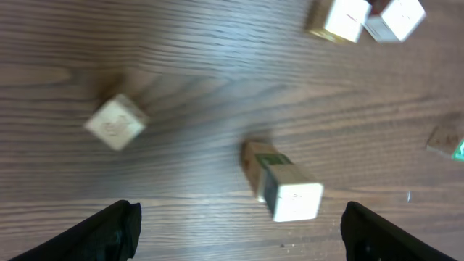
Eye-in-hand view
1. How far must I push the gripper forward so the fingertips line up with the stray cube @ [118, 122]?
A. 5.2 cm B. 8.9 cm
B.
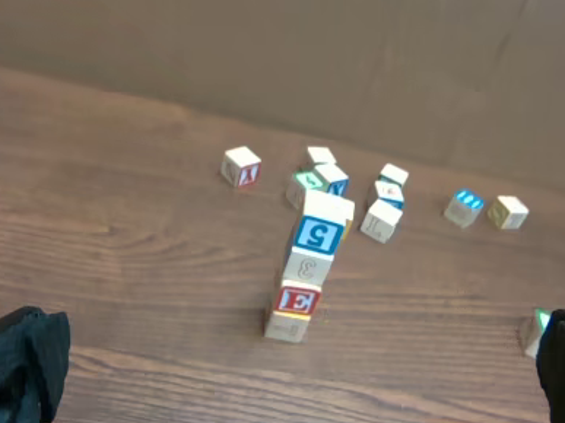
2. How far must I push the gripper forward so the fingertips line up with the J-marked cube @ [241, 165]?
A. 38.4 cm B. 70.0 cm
A.
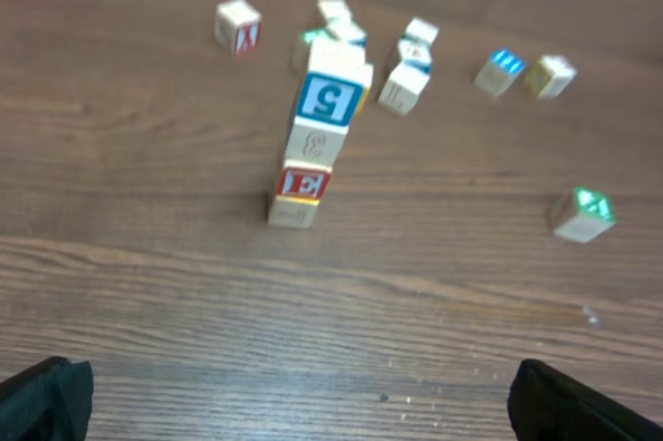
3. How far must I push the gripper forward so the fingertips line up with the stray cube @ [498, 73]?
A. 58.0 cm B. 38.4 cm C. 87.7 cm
B.
